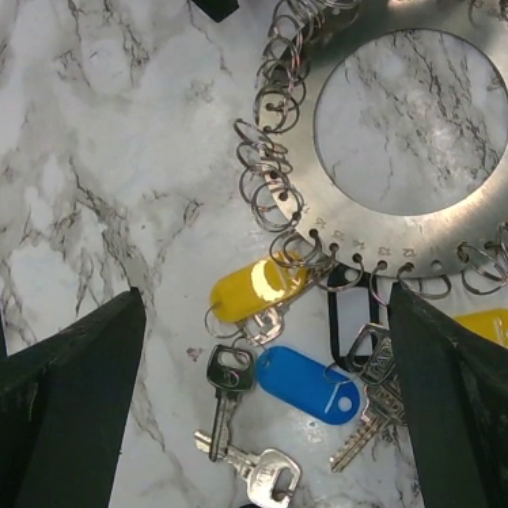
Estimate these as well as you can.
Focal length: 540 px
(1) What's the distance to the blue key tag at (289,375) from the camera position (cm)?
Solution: 23.7
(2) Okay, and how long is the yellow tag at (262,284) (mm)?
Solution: 46
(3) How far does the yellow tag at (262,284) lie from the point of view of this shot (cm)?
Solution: 24.6
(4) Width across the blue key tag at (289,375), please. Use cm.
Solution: 2.1
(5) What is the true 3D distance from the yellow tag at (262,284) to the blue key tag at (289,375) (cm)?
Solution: 4.2
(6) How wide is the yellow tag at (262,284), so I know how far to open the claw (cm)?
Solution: 2.1
